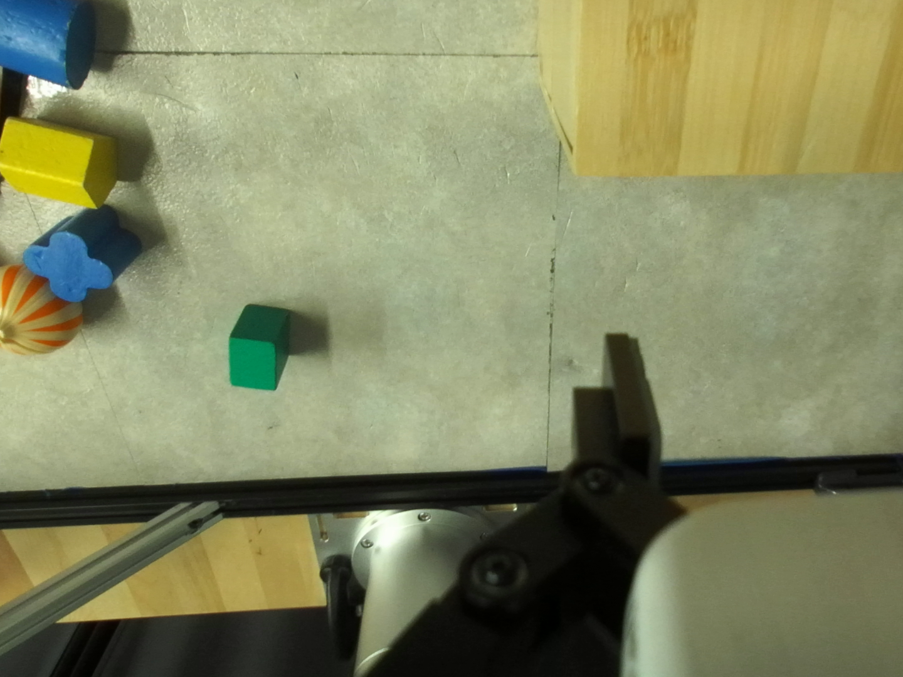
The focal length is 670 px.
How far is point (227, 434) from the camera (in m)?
0.487
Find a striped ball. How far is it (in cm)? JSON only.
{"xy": [23, 318], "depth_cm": 37.4}
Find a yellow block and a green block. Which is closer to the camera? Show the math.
Yellow block: pixel (57, 160), depth ≈ 34.2 cm
Green block: pixel (261, 328), depth ≈ 41.4 cm
Compare the depths: 34.2 < 41.4
Closer to the camera: yellow block
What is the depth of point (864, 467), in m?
0.541
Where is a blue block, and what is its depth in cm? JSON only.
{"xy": [32, 34], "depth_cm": 31.0}
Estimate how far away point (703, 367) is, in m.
0.492
